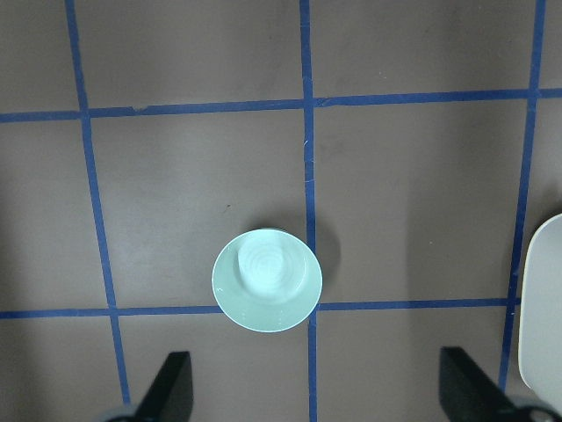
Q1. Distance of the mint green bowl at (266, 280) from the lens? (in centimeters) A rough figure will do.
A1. About 48 cm.

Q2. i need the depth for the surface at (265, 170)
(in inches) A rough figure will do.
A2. Approximately 18 in.

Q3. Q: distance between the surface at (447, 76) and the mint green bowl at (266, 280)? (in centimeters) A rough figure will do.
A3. Approximately 30 cm.

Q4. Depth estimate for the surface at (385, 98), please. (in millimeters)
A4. The camera is 433 mm from the surface at (385, 98).

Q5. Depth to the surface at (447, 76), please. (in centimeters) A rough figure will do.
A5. Somewhere near 43 cm.

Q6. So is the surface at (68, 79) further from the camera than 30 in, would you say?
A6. No

